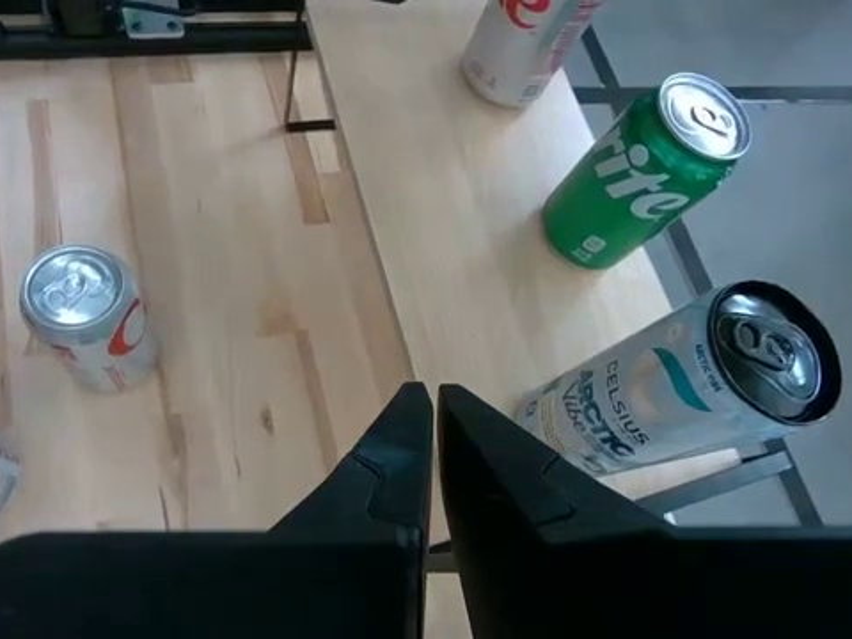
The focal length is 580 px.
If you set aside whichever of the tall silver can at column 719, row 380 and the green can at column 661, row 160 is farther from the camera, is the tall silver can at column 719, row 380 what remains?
yes
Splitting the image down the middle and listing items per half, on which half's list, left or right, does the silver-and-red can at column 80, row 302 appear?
left
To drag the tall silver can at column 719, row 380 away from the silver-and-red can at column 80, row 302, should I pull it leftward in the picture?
no
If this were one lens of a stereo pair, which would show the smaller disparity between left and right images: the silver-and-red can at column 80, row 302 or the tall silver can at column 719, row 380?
the silver-and-red can
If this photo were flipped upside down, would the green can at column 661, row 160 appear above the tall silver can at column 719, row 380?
no
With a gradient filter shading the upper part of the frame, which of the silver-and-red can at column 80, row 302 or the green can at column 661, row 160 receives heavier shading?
the green can
